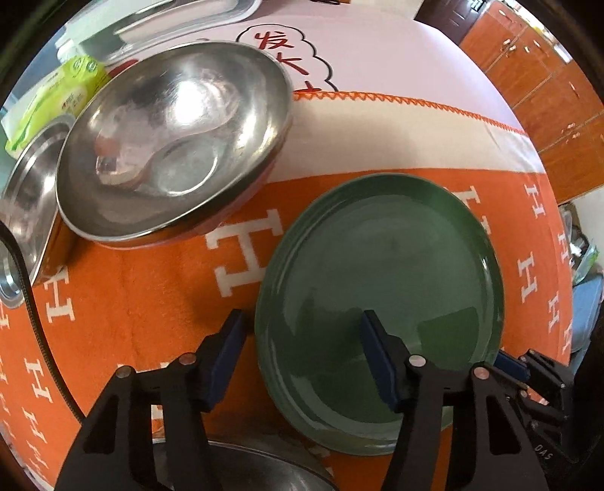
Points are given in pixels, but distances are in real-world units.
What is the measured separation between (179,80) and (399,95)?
189 millimetres

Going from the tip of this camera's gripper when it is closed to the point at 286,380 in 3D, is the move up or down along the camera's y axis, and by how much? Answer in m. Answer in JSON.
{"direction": "down", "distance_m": 0.030}

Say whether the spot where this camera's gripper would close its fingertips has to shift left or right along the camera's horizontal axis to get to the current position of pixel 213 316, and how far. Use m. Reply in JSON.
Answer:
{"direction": "left", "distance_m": 0.049}

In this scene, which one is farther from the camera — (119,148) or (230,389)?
(230,389)

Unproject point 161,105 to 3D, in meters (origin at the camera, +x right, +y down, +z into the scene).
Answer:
(-0.075, -0.081, 0.089)

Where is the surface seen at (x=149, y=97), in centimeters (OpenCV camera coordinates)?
(-8.2, -8.6, 8.3)

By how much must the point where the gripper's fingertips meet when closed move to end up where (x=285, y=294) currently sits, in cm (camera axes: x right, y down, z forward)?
(-0.8, -1.6, -1.5)

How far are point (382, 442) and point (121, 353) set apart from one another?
17.5 cm

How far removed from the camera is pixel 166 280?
120 millimetres

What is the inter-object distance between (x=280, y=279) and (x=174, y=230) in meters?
0.060

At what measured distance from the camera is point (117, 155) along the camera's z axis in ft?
0.282

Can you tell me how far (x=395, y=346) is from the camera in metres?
0.084

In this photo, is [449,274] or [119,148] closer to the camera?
[119,148]

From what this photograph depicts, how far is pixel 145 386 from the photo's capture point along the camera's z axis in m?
0.061

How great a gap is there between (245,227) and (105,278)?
0.347ft

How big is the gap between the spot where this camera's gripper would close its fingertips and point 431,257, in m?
0.091

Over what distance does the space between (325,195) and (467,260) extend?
11.2cm

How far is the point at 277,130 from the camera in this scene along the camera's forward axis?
0.077 metres

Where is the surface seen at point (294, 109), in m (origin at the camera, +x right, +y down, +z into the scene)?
(-0.005, -0.110, 0.150)

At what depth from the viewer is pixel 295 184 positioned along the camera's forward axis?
0.455 feet

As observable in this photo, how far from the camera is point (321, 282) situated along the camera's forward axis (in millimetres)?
122

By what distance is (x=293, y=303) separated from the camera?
117 mm

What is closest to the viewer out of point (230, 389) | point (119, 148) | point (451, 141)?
point (119, 148)

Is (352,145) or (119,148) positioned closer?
(119,148)

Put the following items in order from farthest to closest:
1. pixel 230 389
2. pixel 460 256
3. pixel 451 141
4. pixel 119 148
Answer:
pixel 451 141
pixel 460 256
pixel 230 389
pixel 119 148

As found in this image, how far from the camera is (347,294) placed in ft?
0.407
